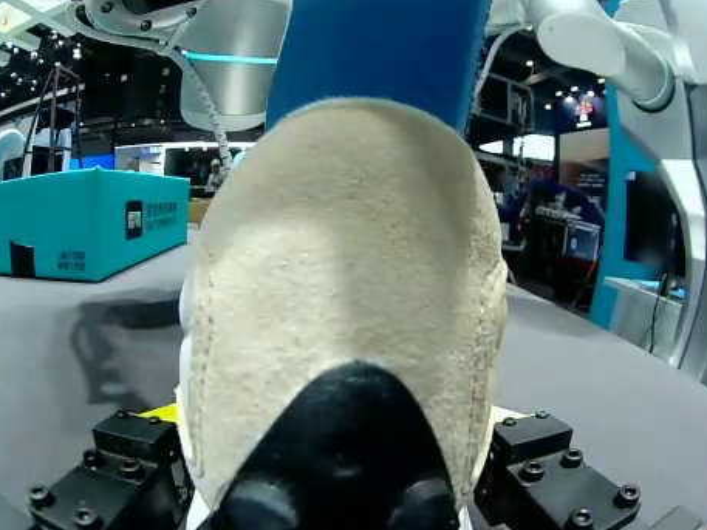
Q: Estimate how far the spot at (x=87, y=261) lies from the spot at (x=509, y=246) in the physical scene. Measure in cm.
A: roughly 287 centimetres
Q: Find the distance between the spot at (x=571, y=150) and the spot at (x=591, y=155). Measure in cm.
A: roughly 34 centimetres
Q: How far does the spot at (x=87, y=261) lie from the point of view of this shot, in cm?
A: roughly 30 centimetres
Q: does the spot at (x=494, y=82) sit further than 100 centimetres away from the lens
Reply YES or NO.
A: YES
